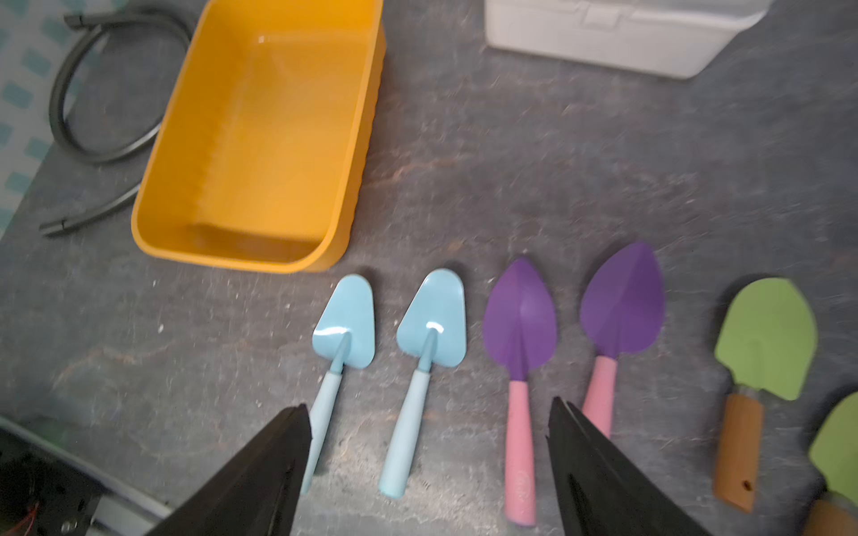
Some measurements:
> How much left-right adjustment before the fingers are lined up with the purple shovels at pixel <519, 320>?
3.8 in to the right
> After going 6 in forward, am I still short of the blue shovels at pixel <421, 324>? Return a boolean.
True
> By how much should the gripper move forward to bring its tips level with the purple shovels at pixel <519, 320>?
7.4 in
